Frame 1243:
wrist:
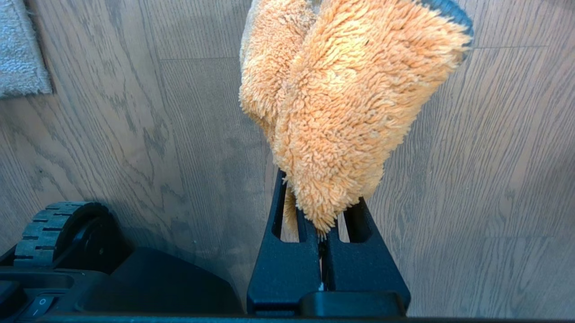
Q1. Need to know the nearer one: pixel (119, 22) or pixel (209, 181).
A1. Pixel (119, 22), it seems.

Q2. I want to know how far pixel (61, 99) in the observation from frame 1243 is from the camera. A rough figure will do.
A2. 41 cm from the camera.

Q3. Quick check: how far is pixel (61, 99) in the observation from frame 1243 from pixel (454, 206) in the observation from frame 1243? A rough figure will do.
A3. Around 63 cm, point to point.

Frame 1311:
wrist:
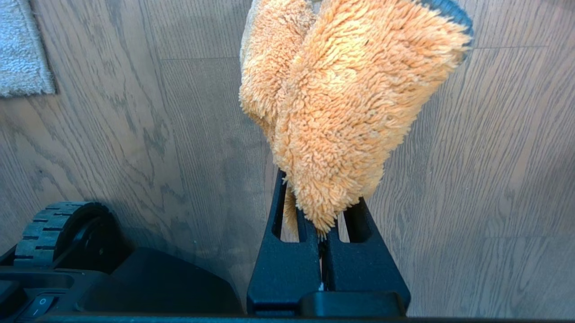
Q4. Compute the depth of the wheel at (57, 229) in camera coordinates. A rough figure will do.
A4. It's about 38 cm away.

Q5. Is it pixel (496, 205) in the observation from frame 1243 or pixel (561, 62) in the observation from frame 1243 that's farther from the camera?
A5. That would be pixel (496, 205) in the observation from frame 1243.

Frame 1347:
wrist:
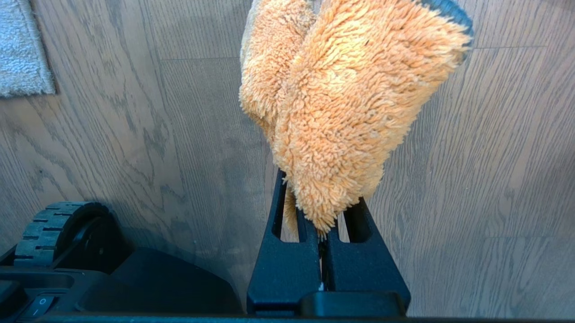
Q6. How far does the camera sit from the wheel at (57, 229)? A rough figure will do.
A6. It's roughly 38 cm from the lens.

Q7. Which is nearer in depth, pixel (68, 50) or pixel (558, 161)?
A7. Pixel (68, 50) is the nearer one.

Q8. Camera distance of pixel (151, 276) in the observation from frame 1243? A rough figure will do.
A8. Roughly 44 cm from the viewpoint.

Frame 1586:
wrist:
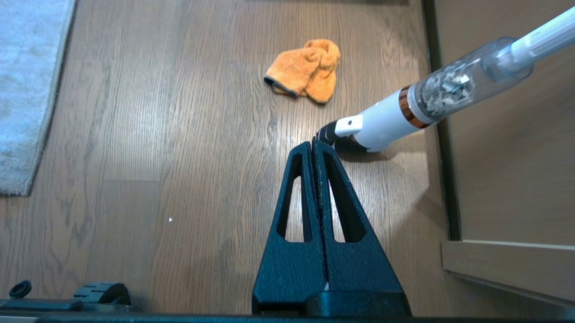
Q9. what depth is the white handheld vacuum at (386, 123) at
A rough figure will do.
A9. Its depth is about 49 cm.

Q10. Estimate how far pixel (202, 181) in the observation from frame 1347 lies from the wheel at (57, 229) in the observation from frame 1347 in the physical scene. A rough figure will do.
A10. About 20 cm apart.

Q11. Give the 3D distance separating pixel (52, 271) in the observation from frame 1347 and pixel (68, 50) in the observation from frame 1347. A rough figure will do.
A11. Around 28 cm, point to point.

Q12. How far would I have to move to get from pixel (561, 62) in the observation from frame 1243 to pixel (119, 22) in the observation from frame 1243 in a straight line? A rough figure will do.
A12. 59 cm or so.

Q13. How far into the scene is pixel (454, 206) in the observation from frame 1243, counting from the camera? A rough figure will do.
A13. About 48 cm.

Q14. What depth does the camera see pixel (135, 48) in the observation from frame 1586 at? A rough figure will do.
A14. Around 72 cm.

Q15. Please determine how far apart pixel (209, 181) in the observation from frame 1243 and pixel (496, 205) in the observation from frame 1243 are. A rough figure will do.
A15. About 48 cm.

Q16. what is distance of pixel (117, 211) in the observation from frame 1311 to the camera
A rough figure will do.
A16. 49 cm from the camera.

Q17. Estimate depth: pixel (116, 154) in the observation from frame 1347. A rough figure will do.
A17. About 45 cm from the camera.

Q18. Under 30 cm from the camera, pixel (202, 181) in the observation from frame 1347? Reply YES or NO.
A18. NO

